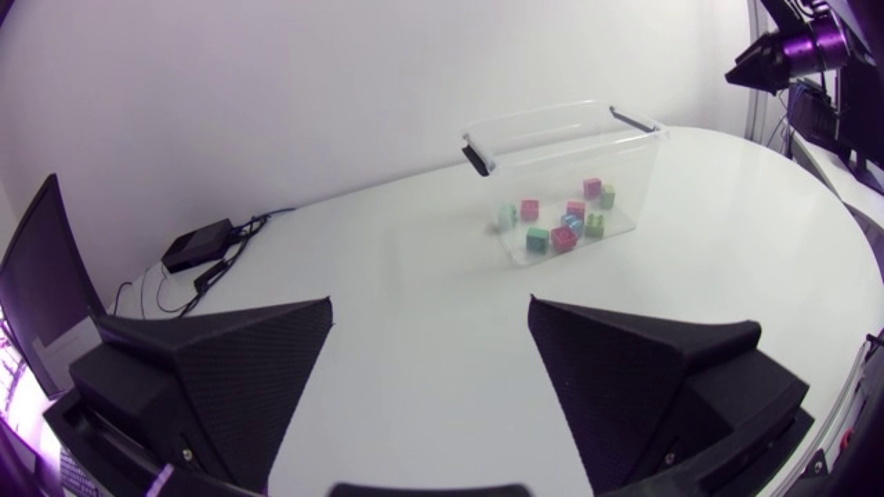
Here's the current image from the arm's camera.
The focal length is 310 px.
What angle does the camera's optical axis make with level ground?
39 deg
